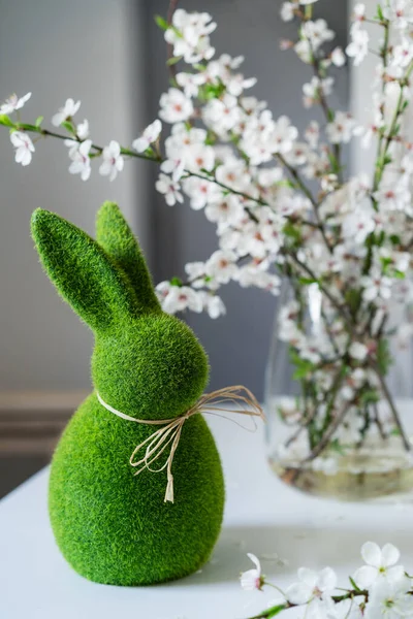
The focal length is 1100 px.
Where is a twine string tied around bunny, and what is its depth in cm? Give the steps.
Location: (175, 428)
Opposite edges: (129, 459), (251, 393)
Span in the image = √((251 − 129)² + (459 − 393)²) = 139 px
Actual span ≈ 7.4 cm
Depth = focal length × actual span / span in the image = 1100 × 7.4 / 139 = 58.6 cm
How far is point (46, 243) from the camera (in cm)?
53.4
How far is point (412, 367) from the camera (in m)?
0.748
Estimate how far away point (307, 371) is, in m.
0.734
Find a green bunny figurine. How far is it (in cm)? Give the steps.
Location: (137, 388)
Opposite edges: (100, 208), (150, 583)
Span in the image = √((150 − 100)² + (583 − 208)²) = 378 px
Actual span ≈ 19.0 cm
Depth = focal length × actual span / span in the image = 1100 × 19.0 / 378 = 55.3 cm
